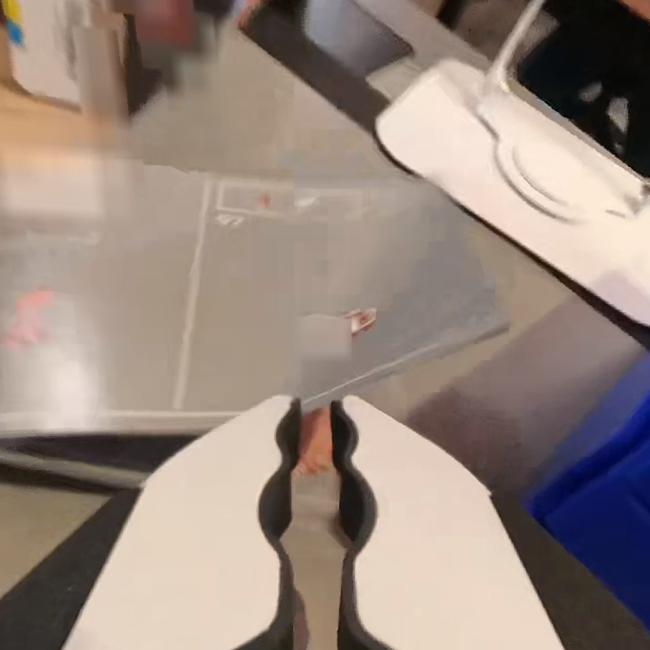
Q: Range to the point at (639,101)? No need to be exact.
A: 176 cm
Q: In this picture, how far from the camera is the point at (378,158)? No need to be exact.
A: 36 cm
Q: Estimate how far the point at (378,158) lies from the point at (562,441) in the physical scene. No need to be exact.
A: 20 cm
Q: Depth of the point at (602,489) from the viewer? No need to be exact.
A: 12 cm
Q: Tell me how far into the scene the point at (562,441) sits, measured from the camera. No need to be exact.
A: 27 cm
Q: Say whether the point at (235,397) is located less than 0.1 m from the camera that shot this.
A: no
